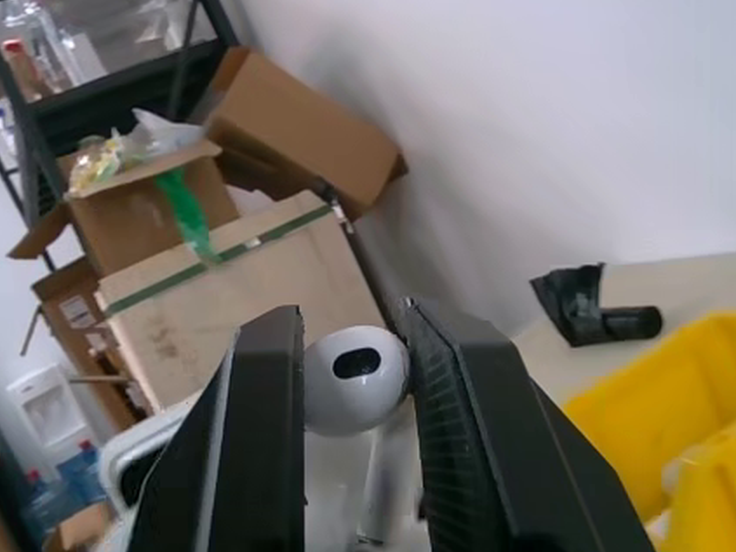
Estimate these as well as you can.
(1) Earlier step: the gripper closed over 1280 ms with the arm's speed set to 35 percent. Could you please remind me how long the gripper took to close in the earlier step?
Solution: The gripper took 1280 ms to close.
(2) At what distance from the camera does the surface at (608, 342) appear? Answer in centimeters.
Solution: I'd estimate 74.6 centimeters.
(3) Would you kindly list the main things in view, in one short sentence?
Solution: I can see a gripper holding a small glossy object, cardboard boxes, a shelf, a wooden crate or panel, a black item on a table, and a bright plastic container.
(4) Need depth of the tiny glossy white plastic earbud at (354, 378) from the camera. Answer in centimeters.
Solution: The tiny glossy white plastic earbud at (354, 378) sits about 9.4 centimeters away.
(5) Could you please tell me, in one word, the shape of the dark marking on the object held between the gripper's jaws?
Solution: Oval
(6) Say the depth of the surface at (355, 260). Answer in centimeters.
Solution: Somewhere near 122.3 centimeters.
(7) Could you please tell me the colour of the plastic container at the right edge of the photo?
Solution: It is bright yellow.
